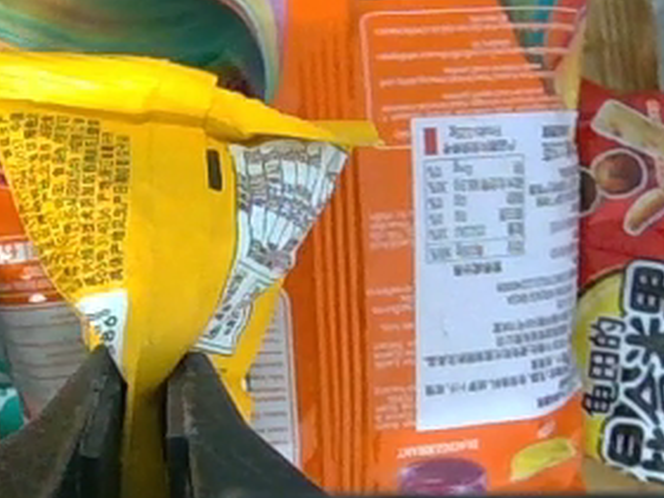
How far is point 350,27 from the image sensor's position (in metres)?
0.171

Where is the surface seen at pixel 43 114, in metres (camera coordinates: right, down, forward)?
(-0.045, -0.021, 0.141)

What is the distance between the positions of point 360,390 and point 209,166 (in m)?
0.055

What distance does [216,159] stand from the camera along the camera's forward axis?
5.68 inches

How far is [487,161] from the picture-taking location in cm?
18.0

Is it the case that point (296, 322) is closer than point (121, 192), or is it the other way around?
point (121, 192)

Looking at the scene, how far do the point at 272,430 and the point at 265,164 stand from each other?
0.164ft

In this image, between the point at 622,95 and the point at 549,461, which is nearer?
the point at 549,461

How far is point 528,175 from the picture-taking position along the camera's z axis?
0.184 meters

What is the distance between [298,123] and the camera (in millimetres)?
151

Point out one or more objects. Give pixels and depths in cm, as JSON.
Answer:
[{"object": "yellow packet", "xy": [124, 189], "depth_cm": 13.8}]

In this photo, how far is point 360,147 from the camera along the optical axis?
17.1 cm

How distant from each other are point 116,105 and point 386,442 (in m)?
0.081

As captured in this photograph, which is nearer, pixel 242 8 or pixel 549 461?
pixel 242 8

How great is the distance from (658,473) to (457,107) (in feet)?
0.325

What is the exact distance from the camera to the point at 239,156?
0.147 m

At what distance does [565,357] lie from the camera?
19.3 cm

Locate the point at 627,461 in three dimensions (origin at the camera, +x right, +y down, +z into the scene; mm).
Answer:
(65, 47, 218)
